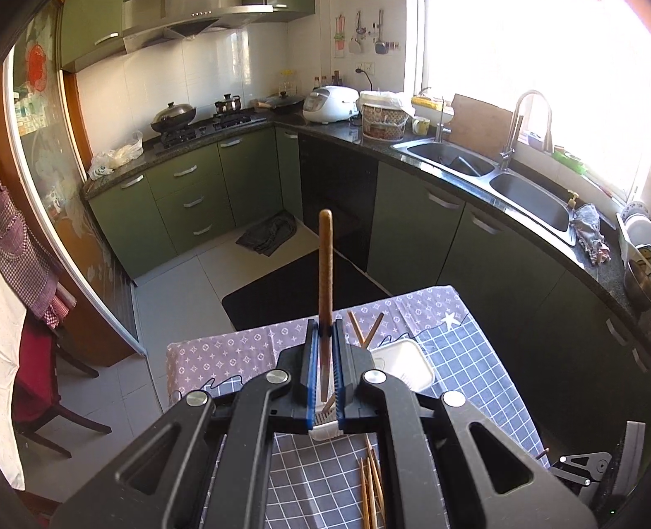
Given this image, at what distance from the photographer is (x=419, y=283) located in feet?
3.59

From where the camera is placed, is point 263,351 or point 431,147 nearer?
point 263,351

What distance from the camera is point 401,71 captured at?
1130 mm

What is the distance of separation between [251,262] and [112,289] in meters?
0.92

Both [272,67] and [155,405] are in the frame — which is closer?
[155,405]

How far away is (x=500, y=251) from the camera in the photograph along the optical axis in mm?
679

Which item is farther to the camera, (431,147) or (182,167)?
(182,167)

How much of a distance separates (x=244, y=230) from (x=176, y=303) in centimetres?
76.7

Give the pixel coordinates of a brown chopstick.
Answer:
[325, 263]

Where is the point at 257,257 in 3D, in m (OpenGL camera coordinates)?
(-0.454, 0.046, -1.665)

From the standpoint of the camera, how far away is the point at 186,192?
4.452 ft

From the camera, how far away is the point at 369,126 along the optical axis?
39.93 inches

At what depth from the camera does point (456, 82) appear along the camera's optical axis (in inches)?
40.10

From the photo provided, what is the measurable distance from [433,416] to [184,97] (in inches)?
82.43

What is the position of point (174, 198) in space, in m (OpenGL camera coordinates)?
(-0.921, 0.403, -1.328)

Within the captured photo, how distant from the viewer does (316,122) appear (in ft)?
4.27

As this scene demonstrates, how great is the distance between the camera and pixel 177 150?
3.808 feet

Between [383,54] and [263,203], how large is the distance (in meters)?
1.34

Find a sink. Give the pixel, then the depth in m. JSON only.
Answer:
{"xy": [528, 197], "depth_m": 0.800}

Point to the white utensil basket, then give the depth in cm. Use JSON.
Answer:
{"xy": [404, 362], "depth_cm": 25.4}
